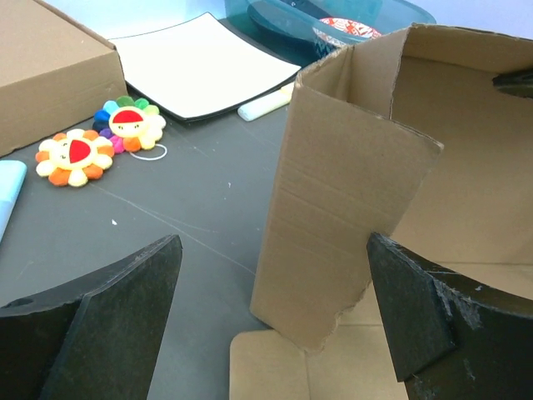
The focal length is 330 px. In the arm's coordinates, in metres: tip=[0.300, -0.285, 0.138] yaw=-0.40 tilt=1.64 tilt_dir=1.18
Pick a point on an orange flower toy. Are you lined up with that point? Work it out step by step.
Orange flower toy: pixel (75, 157)
Spot straight below the gripper: (250, 341)
Offset right in the image ≈ -0.174 m
Offset up in the image ≈ 0.145 m
Image right, in the arm's axes = (cos(yaw), sin(yaw)) = (cos(-0.40), sin(-0.40)) = (0.921, -0.389)
Image up, in the arm's axes = (-sin(yaw), cos(yaw)) = (0.389, 0.921)
Move = offset right * image right + offset up * image up = -0.174 * (0.921, -0.389) + 0.145 * (0.389, 0.921) = (-0.104, 0.201) m
Goal = tip + move = (0.300, -0.285) + (-0.104, 0.201) = (0.196, -0.084) m
Distance to move = sqrt((-0.104)^2 + 0.201^2) = 0.226 m
Lined up (within 0.02 m)? 0.226 >= 0.02, so no
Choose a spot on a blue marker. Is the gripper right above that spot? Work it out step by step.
Blue marker: pixel (13, 170)
Spot straight below the gripper: (250, 341)
Offset right in the image ≈ -0.217 m
Offset up in the image ≈ 0.122 m
Image right, in the arm's axes = (cos(yaw), sin(yaw)) = (cos(-0.40), sin(-0.40)) = (0.921, -0.389)
Image up, in the arm's axes = (-sin(yaw), cos(yaw)) = (0.389, 0.921)
Move = offset right * image right + offset up * image up = -0.217 * (0.921, -0.389) + 0.122 * (0.389, 0.921) = (-0.152, 0.197) m
Goal = tip + move = (0.300, -0.285) + (-0.152, 0.197) = (0.148, -0.088) m
Distance to move = sqrt((-0.152)^2 + 0.197^2) = 0.249 m
Lined up (within 0.02 m)? 0.249 >= 0.02, so no
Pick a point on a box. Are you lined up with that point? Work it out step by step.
Box: pixel (62, 70)
Spot straight below the gripper: (250, 341)
Offset right in the image ≈ -0.205 m
Offset up in the image ≈ 0.220 m
Image right, in the arm's axes = (cos(yaw), sin(yaw)) = (cos(-0.40), sin(-0.40)) = (0.921, -0.389)
Image up, in the arm's axes = (-sin(yaw), cos(yaw)) = (0.389, 0.921)
Move = offset right * image right + offset up * image up = -0.205 * (0.921, -0.389) + 0.220 * (0.389, 0.921) = (-0.103, 0.282) m
Goal = tip + move = (0.300, -0.285) + (-0.103, 0.282) = (0.197, -0.003) m
Distance to move = sqrt((-0.103)^2 + 0.282^2) = 0.300 m
Lined up (within 0.02 m)? 0.300 >= 0.02, so no
